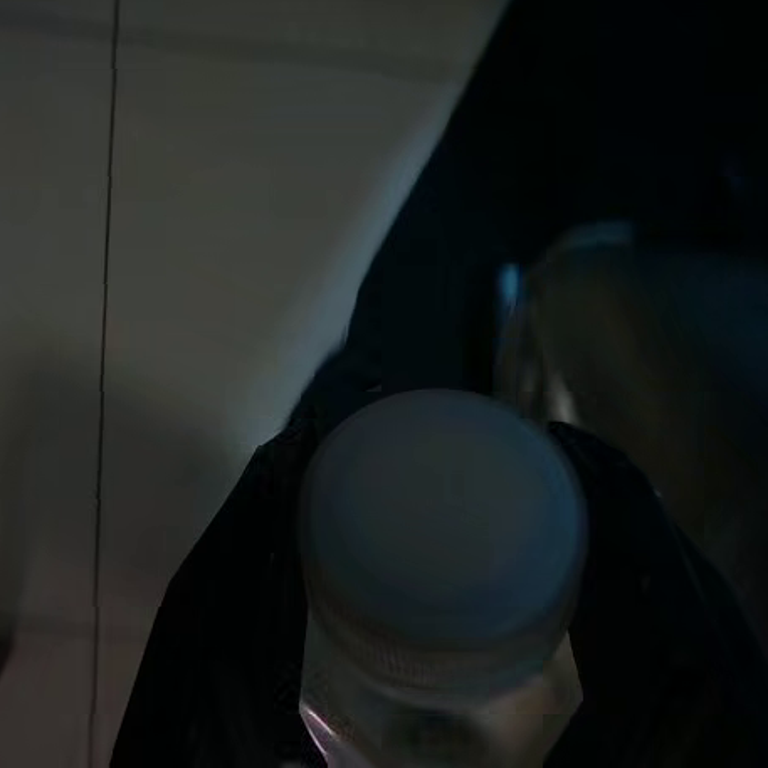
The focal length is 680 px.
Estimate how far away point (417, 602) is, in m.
0.074
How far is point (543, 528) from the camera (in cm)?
8.0
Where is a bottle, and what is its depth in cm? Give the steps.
Position in the image: (442, 516)
Edge pixels: (305, 578), (578, 578)
Size in pixels = 578 - 305 = 273 px
Actual size ≈ 3.2 cm
Distance = focal length * actual size / size in pixels = 680 * 3.2 / 273 = 8.0 cm
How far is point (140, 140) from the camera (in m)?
0.583
